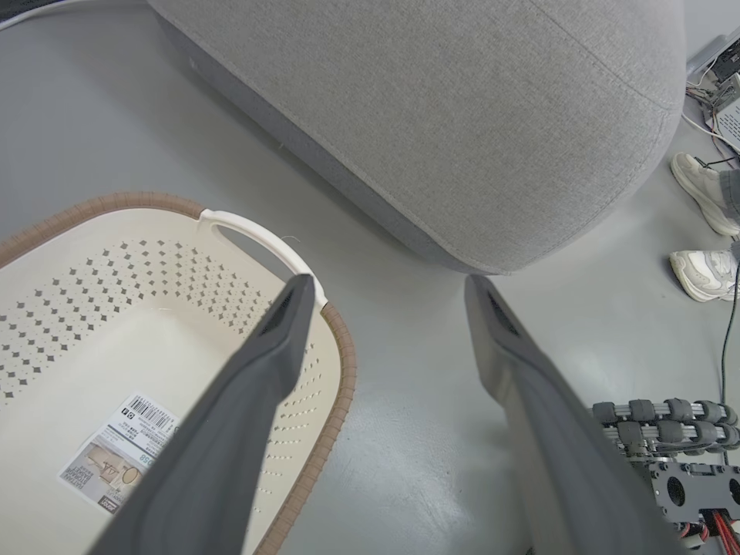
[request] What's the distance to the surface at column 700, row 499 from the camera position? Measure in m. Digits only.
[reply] 0.296
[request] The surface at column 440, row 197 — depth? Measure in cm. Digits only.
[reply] 33.0
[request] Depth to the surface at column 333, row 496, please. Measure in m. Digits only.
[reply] 0.326
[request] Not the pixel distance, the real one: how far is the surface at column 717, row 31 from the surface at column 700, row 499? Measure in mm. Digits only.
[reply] 1504
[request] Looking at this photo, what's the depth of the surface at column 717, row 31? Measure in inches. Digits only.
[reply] 43.1
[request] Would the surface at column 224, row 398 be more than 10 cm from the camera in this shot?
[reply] no
